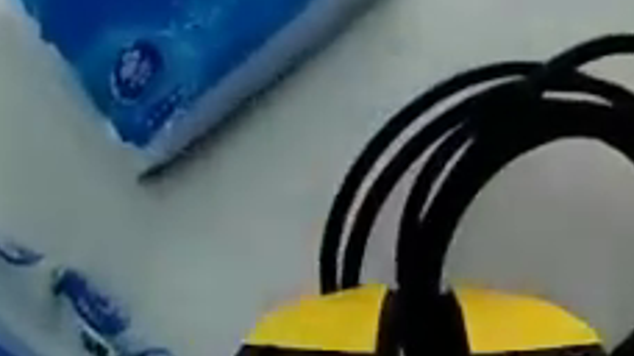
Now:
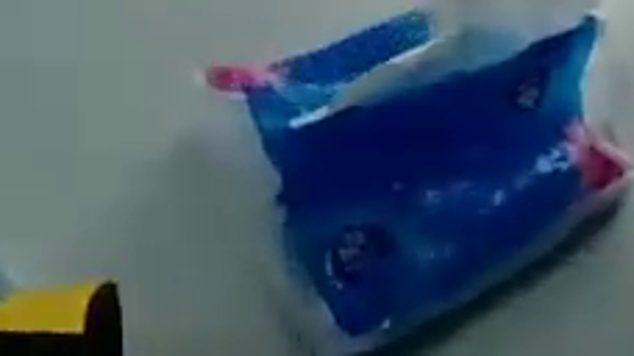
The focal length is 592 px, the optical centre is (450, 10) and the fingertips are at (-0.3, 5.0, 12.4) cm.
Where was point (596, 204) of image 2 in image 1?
out of view
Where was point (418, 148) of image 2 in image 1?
out of view
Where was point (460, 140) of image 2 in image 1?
out of view
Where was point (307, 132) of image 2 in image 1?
out of view
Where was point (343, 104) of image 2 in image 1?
out of view
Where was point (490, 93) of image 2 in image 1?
out of view
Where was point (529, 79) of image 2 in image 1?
out of view
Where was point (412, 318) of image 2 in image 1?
[200, 116]
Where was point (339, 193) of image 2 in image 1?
[100, 21]
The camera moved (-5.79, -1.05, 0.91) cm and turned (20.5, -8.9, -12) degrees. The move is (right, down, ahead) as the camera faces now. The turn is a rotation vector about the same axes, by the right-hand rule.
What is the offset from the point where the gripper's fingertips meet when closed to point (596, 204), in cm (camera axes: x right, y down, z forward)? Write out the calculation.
In image 1: out of view, so can't triangulate
Estimated depth ~ 20.1 cm
Right of the camera ~ 5.3 cm
Down from the camera ~ 7.0 cm
Offset = (right, down, depth) - fingertips = (5.3, 7.0, 20.1) - (-0.3, 5.0, 12.4) = (5.6, 2.0, 7.7) cm
Between the fingers? no
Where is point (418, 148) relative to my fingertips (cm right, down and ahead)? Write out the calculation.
In image 1: out of view, so can't triangulate
Estimated depth ~ 16.5 cm
Right of the camera = (x - centre x) * depth / focal length = (418 - 450) * 16.5 / 592 = -0.9 cm
Down from the camera = (y - centre y) * depth / focal length = (148 - 10) * 16.5 / 592 = 3.8 cm
Offset = (right, down, depth) - fingertips = (-0.9, 3.8, 16.5) - (-0.3, 5.0, 12.4) = (-0.6, -1.2, 4.1) cm
Between the fingers? no
